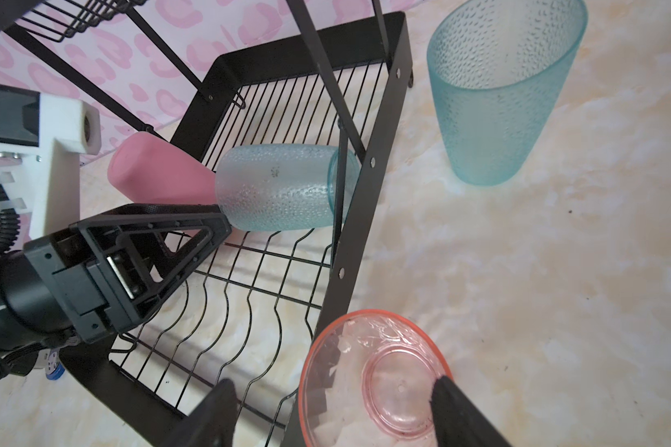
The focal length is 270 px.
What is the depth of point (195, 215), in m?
0.186
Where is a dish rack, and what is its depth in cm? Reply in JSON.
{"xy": [301, 281], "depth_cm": 28.0}
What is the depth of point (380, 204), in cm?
27.9
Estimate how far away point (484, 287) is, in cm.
21.5
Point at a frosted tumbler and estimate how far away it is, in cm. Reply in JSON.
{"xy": [502, 47], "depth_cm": 19.4}
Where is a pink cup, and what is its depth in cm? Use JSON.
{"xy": [155, 172], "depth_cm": 26.3}
